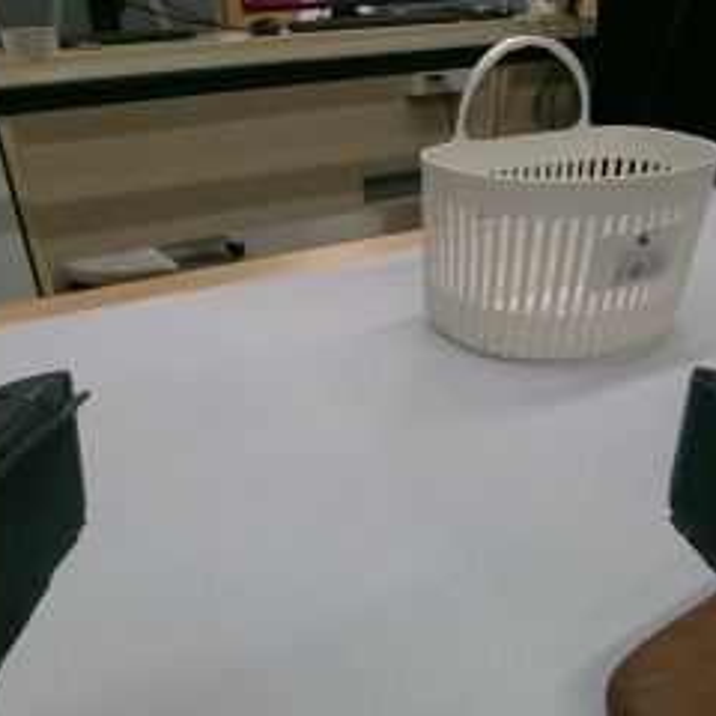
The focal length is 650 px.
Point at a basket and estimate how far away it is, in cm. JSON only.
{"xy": [562, 210], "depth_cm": 30.3}
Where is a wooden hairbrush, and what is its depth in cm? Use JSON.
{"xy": [705, 666], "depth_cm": 18.1}
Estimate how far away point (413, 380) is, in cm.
34.4
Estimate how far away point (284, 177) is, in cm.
154.9
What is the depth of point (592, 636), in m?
0.201
